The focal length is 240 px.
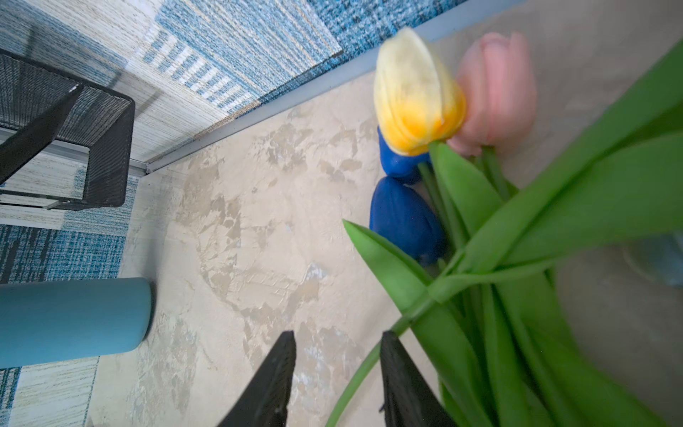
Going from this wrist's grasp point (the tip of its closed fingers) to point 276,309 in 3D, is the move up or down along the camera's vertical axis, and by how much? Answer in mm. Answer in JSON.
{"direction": "down", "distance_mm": 25}

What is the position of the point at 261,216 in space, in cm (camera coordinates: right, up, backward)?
(-7.4, -0.5, -23.3)

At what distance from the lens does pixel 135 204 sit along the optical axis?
53.9 centimetres

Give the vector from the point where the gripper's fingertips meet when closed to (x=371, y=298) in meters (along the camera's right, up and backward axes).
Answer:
(0.022, 0.001, -0.052)

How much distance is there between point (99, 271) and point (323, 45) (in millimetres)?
694

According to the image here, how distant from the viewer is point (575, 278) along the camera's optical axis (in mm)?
93

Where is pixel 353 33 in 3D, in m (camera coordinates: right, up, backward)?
(0.013, 0.138, -0.201)

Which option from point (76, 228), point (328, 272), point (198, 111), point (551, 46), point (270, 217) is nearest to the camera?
point (551, 46)

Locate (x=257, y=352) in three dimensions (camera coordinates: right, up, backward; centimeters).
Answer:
(-6.8, -11.1, -20.2)

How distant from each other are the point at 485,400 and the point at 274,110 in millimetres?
290

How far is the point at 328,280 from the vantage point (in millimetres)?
169

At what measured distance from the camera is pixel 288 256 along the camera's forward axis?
19.9 centimetres

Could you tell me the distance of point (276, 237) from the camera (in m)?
0.213

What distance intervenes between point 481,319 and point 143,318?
434 mm

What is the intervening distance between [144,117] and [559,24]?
0.485 meters

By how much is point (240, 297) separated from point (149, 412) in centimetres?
23.4

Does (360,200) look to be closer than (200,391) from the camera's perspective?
Yes

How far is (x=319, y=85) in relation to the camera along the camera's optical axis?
0.237m

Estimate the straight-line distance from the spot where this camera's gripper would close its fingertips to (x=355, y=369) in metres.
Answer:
0.065

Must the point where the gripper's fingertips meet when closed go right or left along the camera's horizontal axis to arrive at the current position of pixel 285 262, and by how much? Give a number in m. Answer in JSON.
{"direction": "left", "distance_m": 0.042}

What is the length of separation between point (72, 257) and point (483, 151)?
2.553 feet

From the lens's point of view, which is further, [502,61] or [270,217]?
[270,217]

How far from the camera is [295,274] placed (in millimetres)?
190

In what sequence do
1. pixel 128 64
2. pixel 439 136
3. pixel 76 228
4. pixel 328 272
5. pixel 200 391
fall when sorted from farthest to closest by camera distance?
1. pixel 76 228
2. pixel 128 64
3. pixel 200 391
4. pixel 328 272
5. pixel 439 136

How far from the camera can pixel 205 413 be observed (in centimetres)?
23.2

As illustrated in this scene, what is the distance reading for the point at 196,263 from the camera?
29.9cm

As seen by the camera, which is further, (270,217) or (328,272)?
(270,217)
